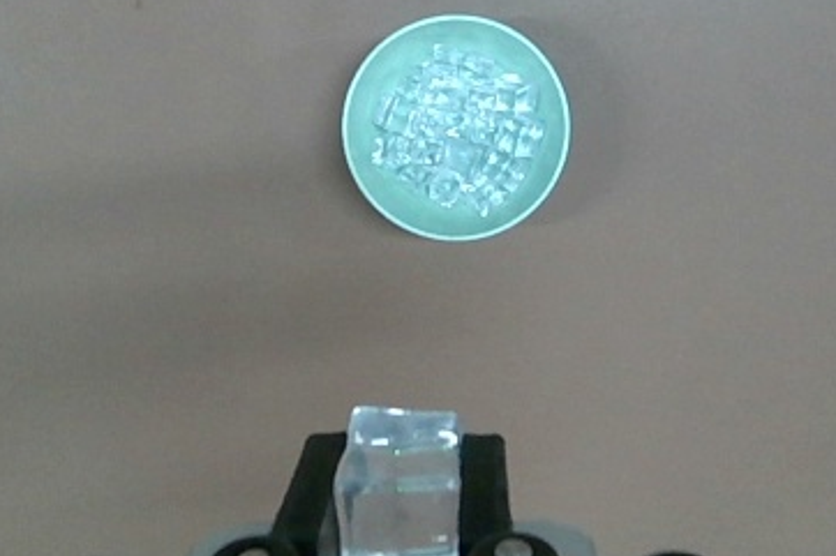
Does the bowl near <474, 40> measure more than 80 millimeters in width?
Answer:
yep
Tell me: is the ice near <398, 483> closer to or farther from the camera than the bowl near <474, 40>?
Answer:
closer
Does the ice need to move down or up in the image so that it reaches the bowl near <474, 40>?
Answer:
up
